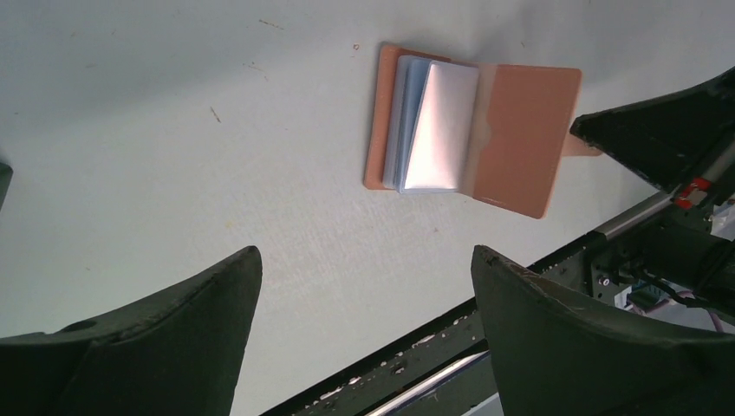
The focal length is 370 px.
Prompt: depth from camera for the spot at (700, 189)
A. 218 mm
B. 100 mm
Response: A. 218 mm

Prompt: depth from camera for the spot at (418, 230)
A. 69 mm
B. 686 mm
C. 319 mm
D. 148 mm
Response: C. 319 mm

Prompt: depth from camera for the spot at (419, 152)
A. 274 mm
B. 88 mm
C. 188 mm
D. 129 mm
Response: A. 274 mm

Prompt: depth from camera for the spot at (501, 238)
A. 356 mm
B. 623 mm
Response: A. 356 mm

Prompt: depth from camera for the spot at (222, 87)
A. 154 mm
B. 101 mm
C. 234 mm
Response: C. 234 mm

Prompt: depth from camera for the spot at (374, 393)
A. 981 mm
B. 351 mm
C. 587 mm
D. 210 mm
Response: B. 351 mm

